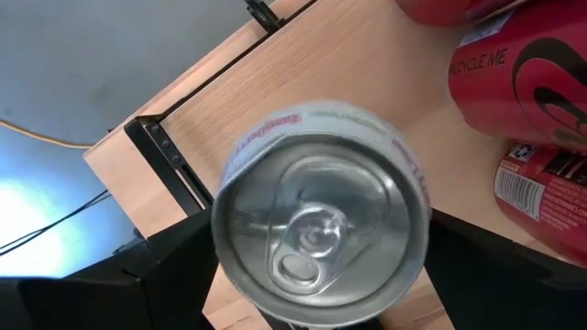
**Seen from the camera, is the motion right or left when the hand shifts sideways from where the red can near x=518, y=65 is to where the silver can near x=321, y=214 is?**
left

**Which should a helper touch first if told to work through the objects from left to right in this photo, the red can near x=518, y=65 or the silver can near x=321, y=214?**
the silver can

